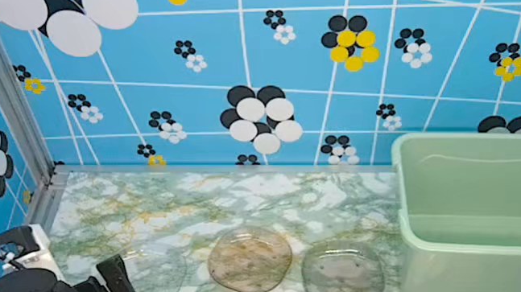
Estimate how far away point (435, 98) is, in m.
1.14
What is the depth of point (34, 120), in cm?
117.2
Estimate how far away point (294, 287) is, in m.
1.05
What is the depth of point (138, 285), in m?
1.05
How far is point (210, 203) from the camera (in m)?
1.17
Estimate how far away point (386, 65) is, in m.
1.09
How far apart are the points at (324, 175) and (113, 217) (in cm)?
43.1
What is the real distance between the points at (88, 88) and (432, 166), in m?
0.66
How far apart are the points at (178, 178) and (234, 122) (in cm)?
16.3
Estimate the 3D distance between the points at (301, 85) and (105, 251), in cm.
48.1
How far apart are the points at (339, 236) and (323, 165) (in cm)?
22.2
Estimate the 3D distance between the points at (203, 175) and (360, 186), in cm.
32.3
